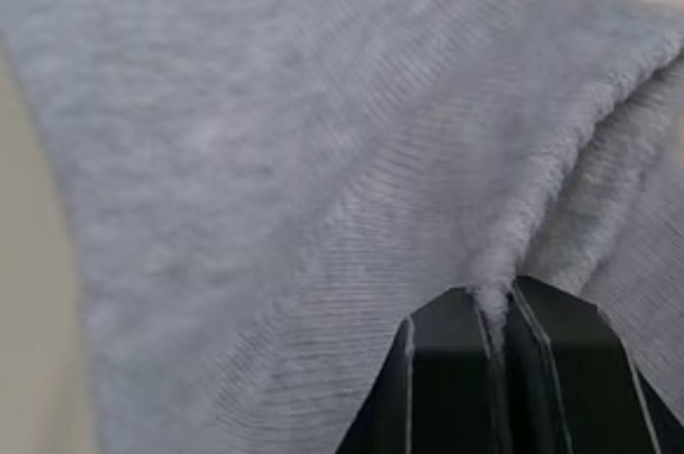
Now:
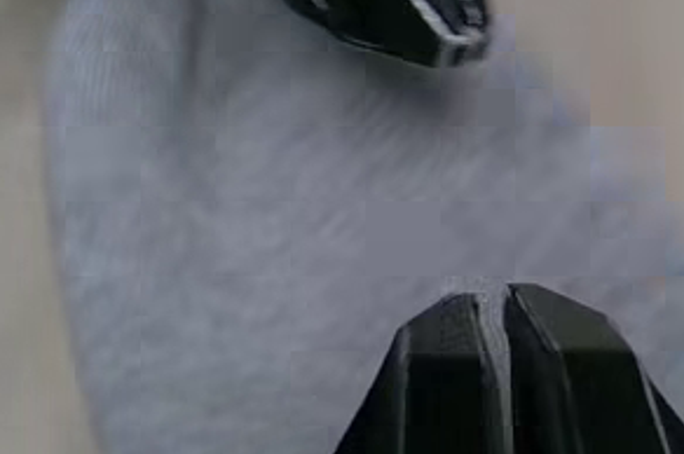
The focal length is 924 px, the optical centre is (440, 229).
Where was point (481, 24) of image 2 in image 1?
moved
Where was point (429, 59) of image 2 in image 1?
moved
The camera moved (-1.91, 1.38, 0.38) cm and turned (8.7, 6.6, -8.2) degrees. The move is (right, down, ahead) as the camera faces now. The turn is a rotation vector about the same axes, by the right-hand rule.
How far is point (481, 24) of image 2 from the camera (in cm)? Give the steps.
Same point in image 1: it moved, so can't triangulate
Depth ≈ 12.0 cm
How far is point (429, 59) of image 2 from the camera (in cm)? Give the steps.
Same point in image 1: it moved, so can't triangulate
Depth ≈ 12.1 cm
